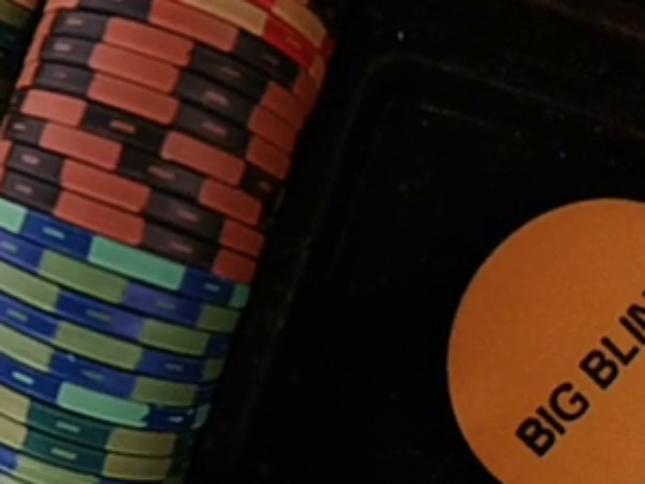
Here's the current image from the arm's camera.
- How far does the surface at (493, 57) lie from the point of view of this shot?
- roughly 9.4 centimeters
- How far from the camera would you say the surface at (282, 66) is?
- roughly 8.7 centimeters
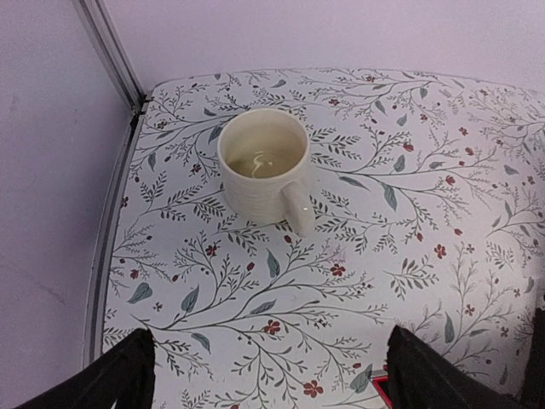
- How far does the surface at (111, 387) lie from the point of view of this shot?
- roughly 6.2 centimeters
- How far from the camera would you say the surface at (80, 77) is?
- roughly 32.6 centimeters
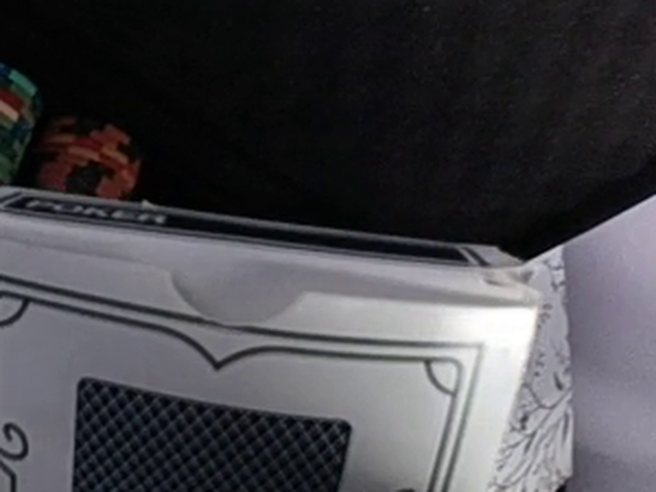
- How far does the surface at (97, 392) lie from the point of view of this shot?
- roughly 7.4 centimeters
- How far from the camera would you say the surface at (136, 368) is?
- roughly 7.3 centimeters
